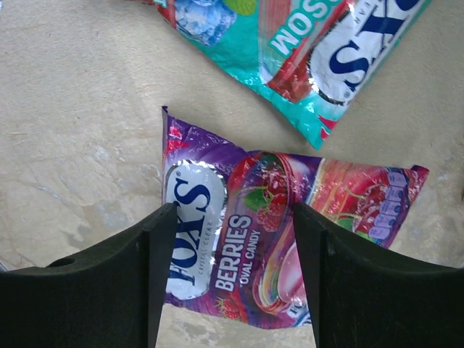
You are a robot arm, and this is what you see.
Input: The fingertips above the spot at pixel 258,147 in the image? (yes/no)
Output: No.
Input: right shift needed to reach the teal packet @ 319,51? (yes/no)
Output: Yes
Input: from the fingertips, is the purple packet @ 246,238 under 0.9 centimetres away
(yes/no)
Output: No
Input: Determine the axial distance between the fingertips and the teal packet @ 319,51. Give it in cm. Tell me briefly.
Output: 3.8 centimetres or so.
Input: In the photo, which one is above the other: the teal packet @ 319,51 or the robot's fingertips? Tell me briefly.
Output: The teal packet @ 319,51 appears above the robot's fingertips in the photo.
